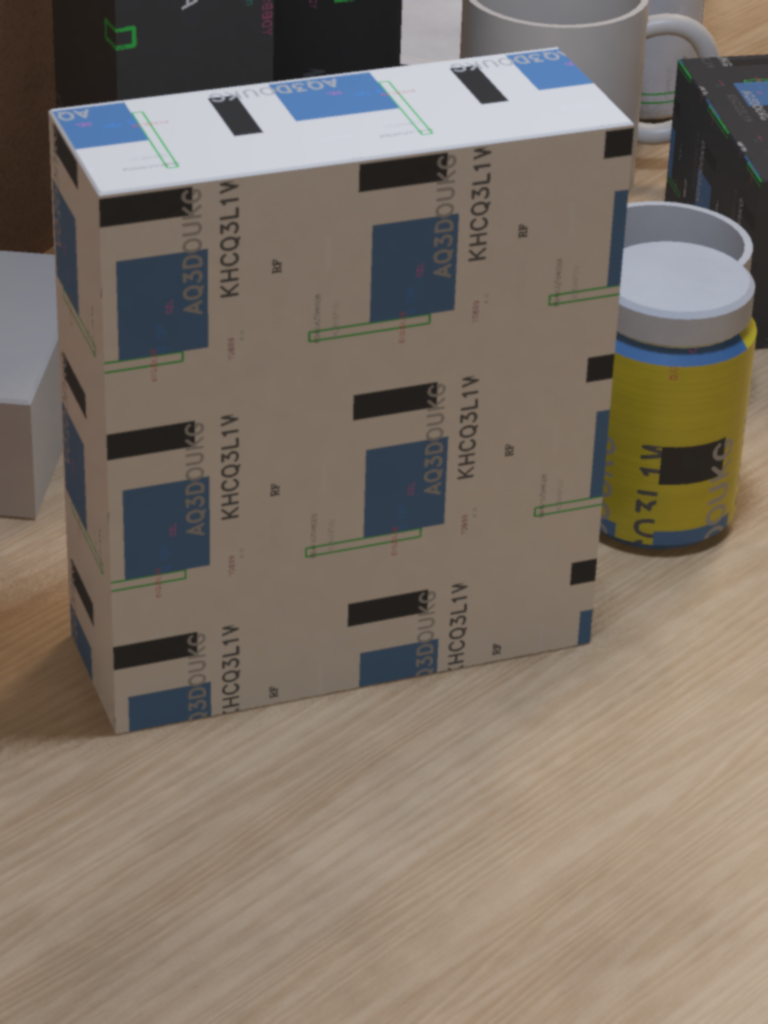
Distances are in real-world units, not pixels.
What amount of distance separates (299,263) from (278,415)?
0.179ft

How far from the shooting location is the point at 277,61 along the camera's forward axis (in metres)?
1.225

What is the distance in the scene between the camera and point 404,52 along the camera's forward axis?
1.402 meters

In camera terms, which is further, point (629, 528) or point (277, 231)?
point (629, 528)

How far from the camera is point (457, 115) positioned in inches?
34.36

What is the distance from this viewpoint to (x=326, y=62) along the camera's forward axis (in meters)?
1.221

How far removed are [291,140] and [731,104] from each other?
376 millimetres

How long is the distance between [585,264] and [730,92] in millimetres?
324

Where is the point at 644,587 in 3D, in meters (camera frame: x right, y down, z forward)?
(0.096, 0.028, 1.015)

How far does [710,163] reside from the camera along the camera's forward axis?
1.185 metres

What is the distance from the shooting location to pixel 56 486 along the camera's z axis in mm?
1061

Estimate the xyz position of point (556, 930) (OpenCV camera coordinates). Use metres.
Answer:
(0.054, 0.130, 0.857)

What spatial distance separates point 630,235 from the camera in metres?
1.110

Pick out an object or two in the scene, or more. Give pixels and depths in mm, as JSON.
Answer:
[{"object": "box", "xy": [334, 377], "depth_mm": 885}]

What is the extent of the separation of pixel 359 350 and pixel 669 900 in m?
0.200

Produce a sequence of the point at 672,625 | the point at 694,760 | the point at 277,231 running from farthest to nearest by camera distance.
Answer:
1. the point at 672,625
2. the point at 694,760
3. the point at 277,231

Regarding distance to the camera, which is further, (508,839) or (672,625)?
(672,625)

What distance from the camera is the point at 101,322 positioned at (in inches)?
33.31
